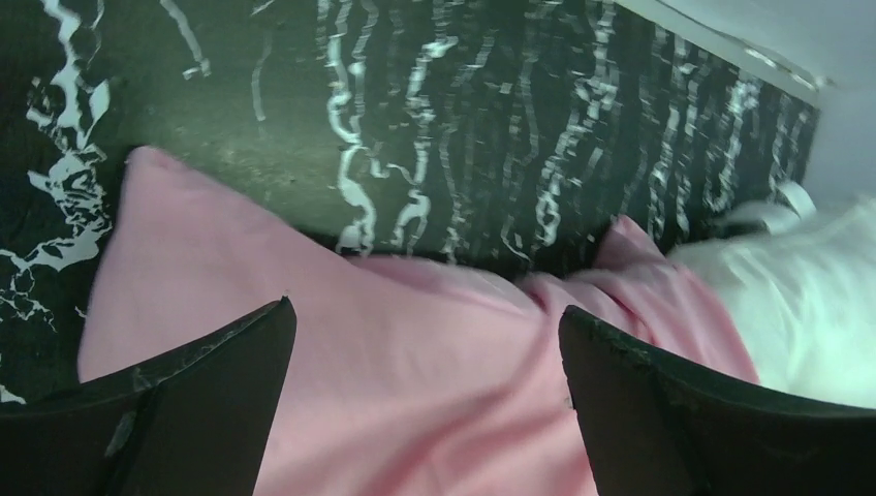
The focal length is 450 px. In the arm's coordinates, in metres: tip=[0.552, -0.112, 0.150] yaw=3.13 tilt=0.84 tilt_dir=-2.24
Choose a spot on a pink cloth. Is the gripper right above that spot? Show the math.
Pink cloth: pixel (424, 412)
Going straight down, the gripper lands at: (310, 245)
Offset right in the image ≈ 0.035 m
Offset up in the image ≈ -0.083 m
Image right, in the arm's axes = (cos(yaw), sin(yaw)) = (cos(3.13), sin(3.13)) = (-1.000, 0.012)
Image up, in the arm's axes = (-sin(yaw), cos(yaw)) = (-0.012, -1.000)
Move = offset right · image right + offset up · image up = 0.035 · (-1.000, 0.012) + (-0.083) · (-0.012, -1.000) = (-0.034, 0.083) m
New position = tip + move = (0.552, -0.112) + (-0.034, 0.083) = (0.518, -0.029) m
Length of the move = √((-0.034)² + 0.083²) = 0.090 m
Lined up (within 0.02 m)? 0.090 ≥ 0.02, so no
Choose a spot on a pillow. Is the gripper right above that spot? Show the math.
Pillow: pixel (792, 279)
Going straight down, the gripper lands at: (310, 245)
Offset right in the image ≈ 0.336 m
Offset up in the image ≈ -0.048 m
Image right, in the arm's axes = (cos(yaw), sin(yaw)) = (cos(3.13), sin(3.13)) = (-1.000, 0.012)
Image up, in the arm's axes = (-sin(yaw), cos(yaw)) = (-0.012, -1.000)
Move = offset right · image right + offset up · image up = 0.336 · (-1.000, 0.012) + (-0.048) · (-0.012, -1.000) = (-0.335, 0.052) m
New position = tip + move = (0.552, -0.112) + (-0.335, 0.052) = (0.217, -0.060) m
Length of the move = √((-0.335)² + 0.052²) = 0.339 m
Lined up (within 0.02 m)? 0.339 ≥ 0.02, so no
